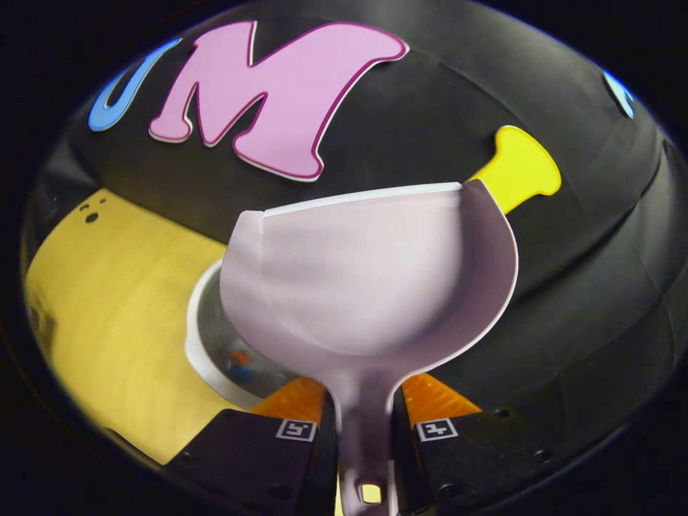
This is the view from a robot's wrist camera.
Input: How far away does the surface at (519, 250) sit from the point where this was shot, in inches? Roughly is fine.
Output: 13
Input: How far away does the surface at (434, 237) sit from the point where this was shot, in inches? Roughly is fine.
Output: 6
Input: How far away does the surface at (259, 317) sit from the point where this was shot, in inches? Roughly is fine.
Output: 6
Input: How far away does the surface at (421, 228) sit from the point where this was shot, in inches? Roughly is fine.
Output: 7
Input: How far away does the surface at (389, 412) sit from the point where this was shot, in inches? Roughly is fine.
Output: 3
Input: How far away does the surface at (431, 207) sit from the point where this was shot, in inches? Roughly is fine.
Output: 7
